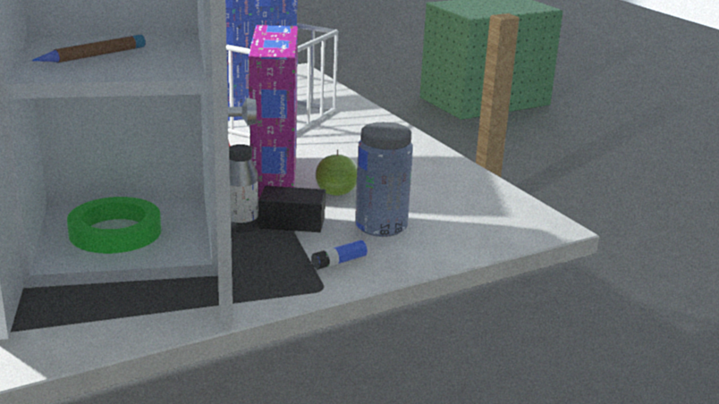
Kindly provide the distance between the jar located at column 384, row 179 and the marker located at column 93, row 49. 38.2 cm
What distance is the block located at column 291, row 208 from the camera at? 119.7 cm
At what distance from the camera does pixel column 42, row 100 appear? 115.7 cm
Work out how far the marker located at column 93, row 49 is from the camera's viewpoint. 104.7 cm
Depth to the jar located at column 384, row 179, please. 116.7 cm
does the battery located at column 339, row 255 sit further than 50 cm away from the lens yes
